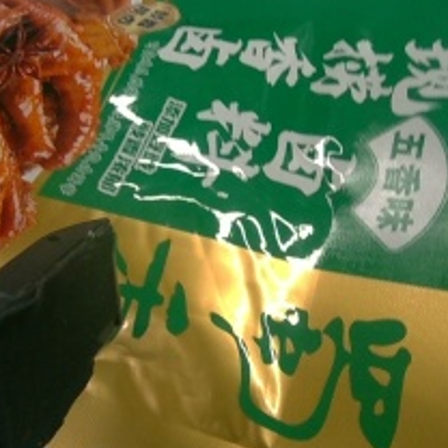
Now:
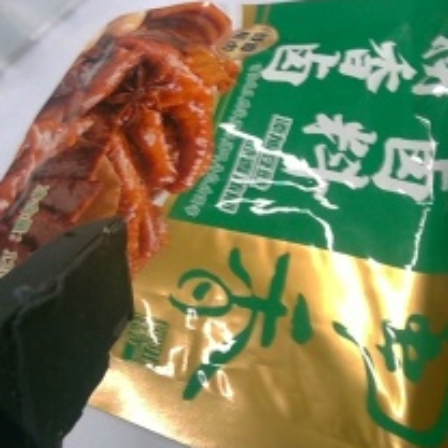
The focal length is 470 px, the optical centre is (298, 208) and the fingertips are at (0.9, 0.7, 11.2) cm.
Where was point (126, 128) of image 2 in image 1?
out of view
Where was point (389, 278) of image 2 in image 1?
[271, 270]
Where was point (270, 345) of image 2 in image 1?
[142, 336]
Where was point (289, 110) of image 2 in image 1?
[184, 94]
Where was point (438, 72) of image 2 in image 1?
[337, 74]
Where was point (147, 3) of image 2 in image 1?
out of view
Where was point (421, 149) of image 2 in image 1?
[313, 144]
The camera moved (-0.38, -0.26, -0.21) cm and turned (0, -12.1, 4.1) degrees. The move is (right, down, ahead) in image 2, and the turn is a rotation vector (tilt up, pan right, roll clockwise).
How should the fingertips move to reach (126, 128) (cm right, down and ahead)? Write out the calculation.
Same point in image 1: out of view, so can't triangulate
Depth ≈ 17.3 cm
Right of the camera = (x − centre x) × depth / focal length = (126 − 298) × 17.3 / 470 = -6.3 cm
Down from the camera = (y − centre y) × depth / focal length = (128 − 208) × 17.3 / 470 = -2.9 cm
Offset = (right, down, depth) − fingertips = (-6.3, -2.9, 17.3) − (0.9, 0.7, 11.2) = (-7.2, -3.6, 6.1) cm
Would closing now pinch that exact spot? no
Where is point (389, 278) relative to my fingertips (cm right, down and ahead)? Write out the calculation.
Same point in image 1: (271, 270)
Lens distortion: small
Without the rotation = (271, 270) rotated by (0, 12.1, -4.1) degrees = (375, 269)
Shift in x = 375 − 389 = -14 px
Pixels from centre = 375 − 298 = 77 px
Depth = (focal length × move right − pixels from centre × move ahead) / shift = (470 × (-0.38) − 77 × (-0.21)) / (-14) = (-178.6 − (-16.17)) / (-14) = -162.43 / (-14) = 11.6 cm
Right of the camera = (x − centre x) × depth / focal length = (389 − 298) × 11.6 / 470 = 2.2 cm
Down from the camera = (y − centre y) × depth / focal length = (278 − 208) × 11.6 / 470 = 1.7 cm
Offset = (right, down, depth) − fingertips = (2.2, 1.7, 11.6) − (0.9, 0.7, 11.2) = (1.3, 1.0, 0.4) cm
Would closing now pinch that exact spot? maybe
